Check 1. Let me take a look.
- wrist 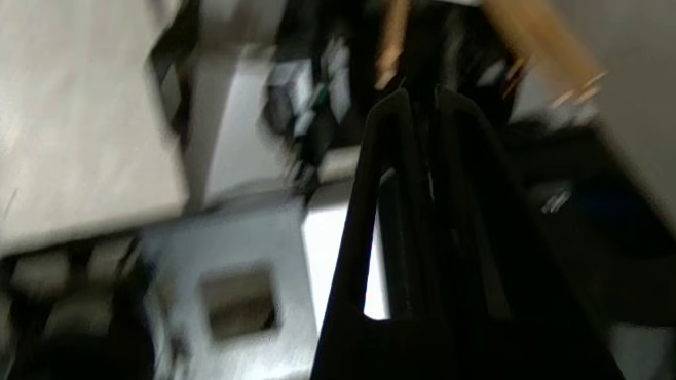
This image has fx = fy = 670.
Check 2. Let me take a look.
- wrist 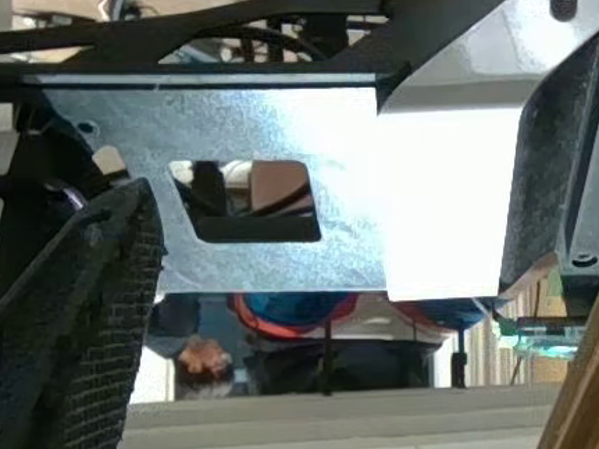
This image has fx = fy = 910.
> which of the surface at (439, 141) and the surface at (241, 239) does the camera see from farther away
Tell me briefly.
Farther: the surface at (241, 239)
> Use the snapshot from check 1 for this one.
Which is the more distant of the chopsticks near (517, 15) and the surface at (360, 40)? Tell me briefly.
That would be the surface at (360, 40).
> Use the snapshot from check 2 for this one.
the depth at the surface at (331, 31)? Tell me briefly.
I'd say 33.5 cm.
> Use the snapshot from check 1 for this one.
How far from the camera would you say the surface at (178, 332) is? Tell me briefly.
Roughly 50.3 cm from the viewpoint.
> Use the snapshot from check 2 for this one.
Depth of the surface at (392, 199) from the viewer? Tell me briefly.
Its depth is about 35.1 cm.
